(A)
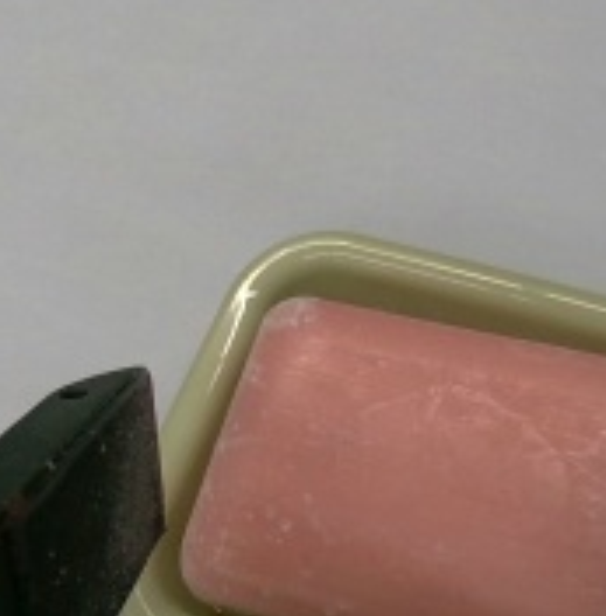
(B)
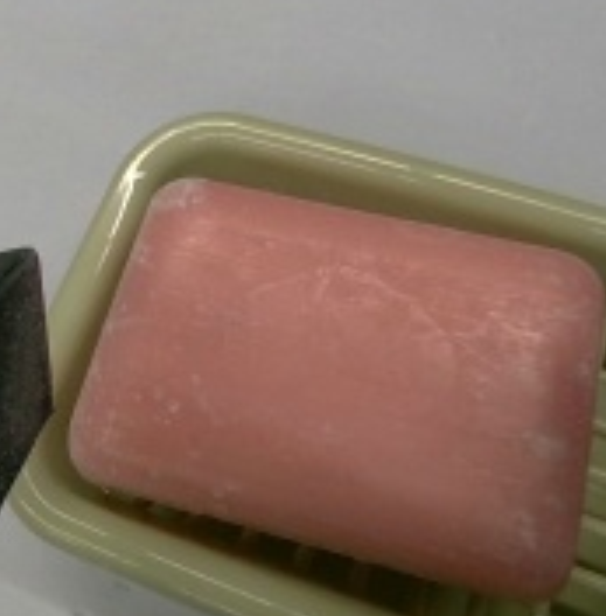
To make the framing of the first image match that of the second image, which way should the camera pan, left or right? right
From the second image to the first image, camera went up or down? up
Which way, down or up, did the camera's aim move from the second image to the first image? up
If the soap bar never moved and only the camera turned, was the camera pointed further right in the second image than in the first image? yes
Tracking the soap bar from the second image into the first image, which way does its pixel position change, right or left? right
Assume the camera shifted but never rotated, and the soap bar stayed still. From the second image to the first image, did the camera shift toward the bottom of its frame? no
